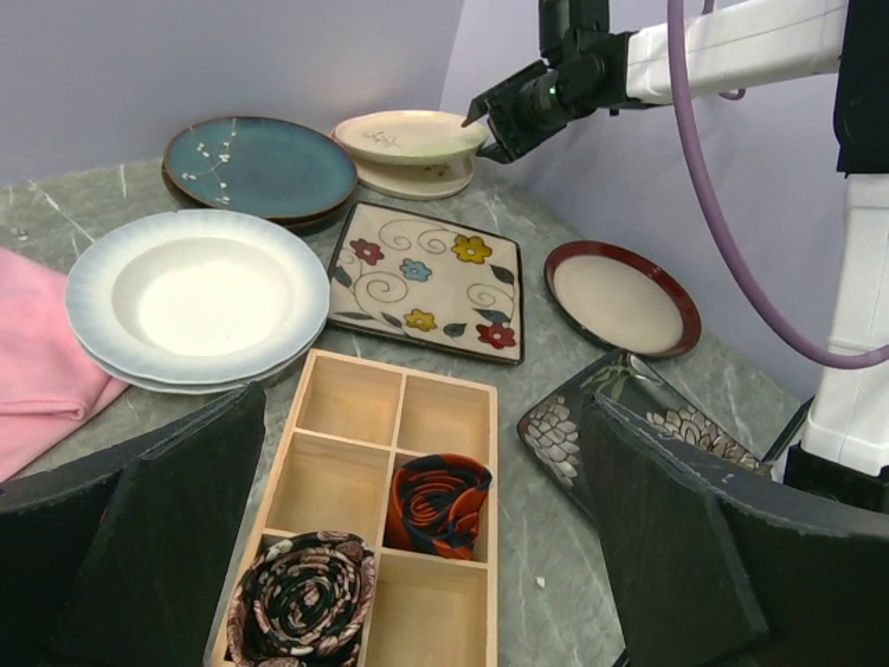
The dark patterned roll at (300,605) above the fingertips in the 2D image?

No.

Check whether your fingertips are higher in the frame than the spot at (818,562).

Yes.

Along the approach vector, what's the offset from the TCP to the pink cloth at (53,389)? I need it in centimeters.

Something like 13.7 centimeters.

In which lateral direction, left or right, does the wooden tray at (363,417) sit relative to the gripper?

My answer: left.

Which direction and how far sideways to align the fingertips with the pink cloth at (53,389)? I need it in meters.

Estimate: 0.283 meters to the left.

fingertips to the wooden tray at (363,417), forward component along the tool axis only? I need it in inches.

About 6.4 inches, forward only.

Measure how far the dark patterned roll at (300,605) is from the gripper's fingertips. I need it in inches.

Approximately 9.6 inches.

